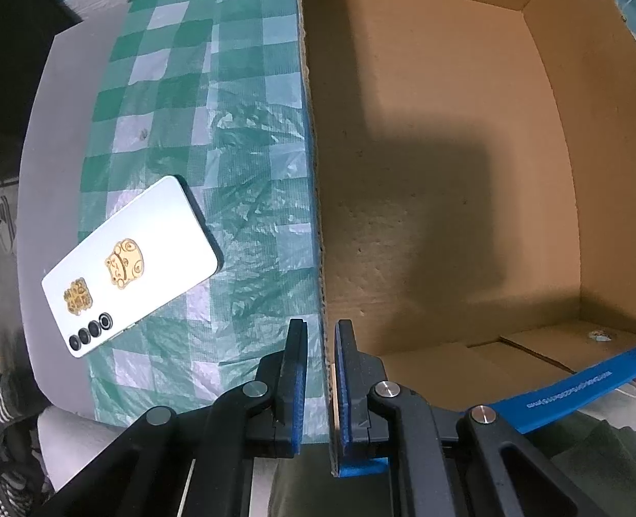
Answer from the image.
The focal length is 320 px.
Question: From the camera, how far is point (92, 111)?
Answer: 0.190 m.

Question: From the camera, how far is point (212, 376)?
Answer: 0.195 m.

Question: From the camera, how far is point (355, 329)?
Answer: 0.195 m.

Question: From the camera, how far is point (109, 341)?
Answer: 0.194 m.

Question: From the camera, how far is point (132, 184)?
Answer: 0.192 m.

